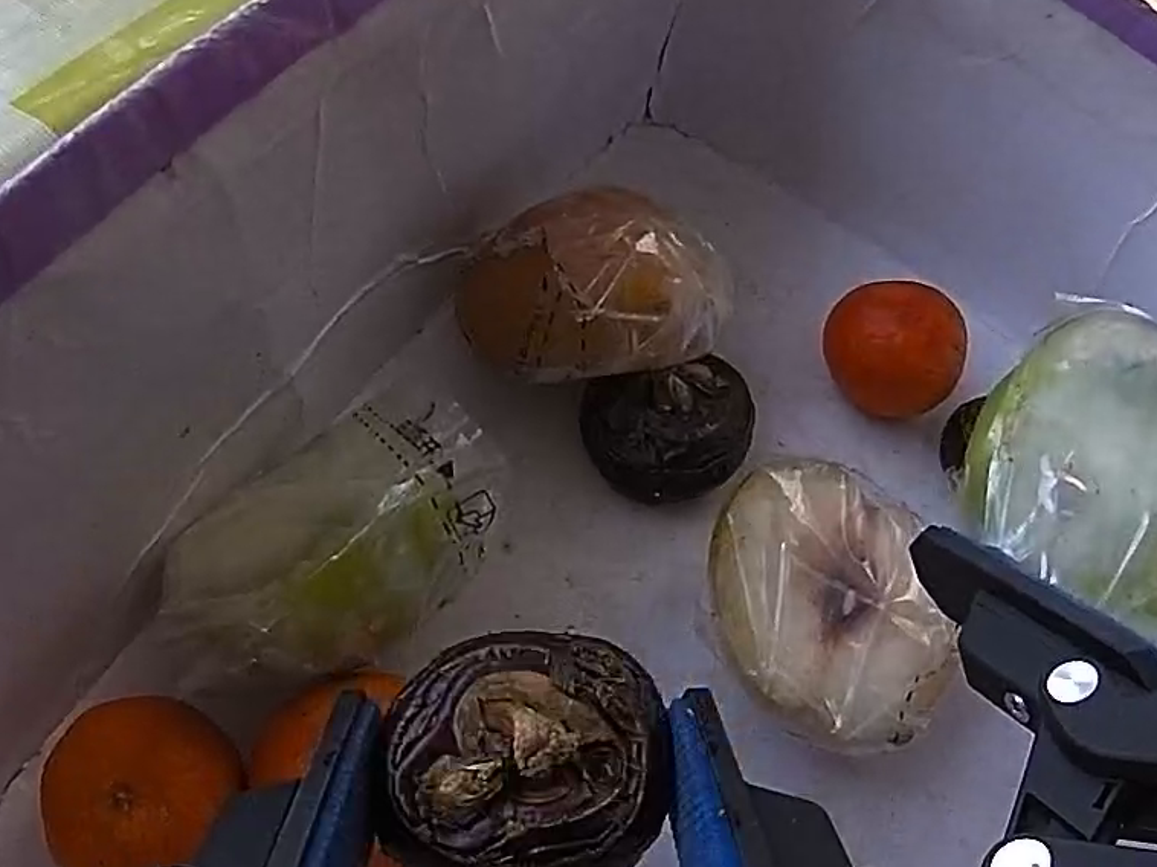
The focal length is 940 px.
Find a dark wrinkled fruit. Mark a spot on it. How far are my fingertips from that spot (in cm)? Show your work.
Where the fingertips would meet: pixel (529, 733), depth ≈ 13.1 cm
Dark wrinkled fruit: pixel (522, 768), depth ≈ 10.6 cm
Forward = object depth - fingertip depth = 10.6 - 13.1 = -2.5 cm
Right of the fingertips ≈ -0.1 cm
Down from the fingertips ≈ -0.2 cm
Distance = √(forward² + right² + down²) = √((-2.5)² + (-0.1)² + (-0.2)²) = 2.5 cm
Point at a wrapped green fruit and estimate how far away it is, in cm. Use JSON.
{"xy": [330, 544], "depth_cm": 15.2}
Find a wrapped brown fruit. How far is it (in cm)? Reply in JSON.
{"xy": [594, 301], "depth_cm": 19.6}
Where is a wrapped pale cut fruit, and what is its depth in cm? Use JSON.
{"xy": [831, 603], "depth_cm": 18.3}
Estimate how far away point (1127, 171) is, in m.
0.215
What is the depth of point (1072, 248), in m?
0.240
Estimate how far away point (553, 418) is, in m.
0.229
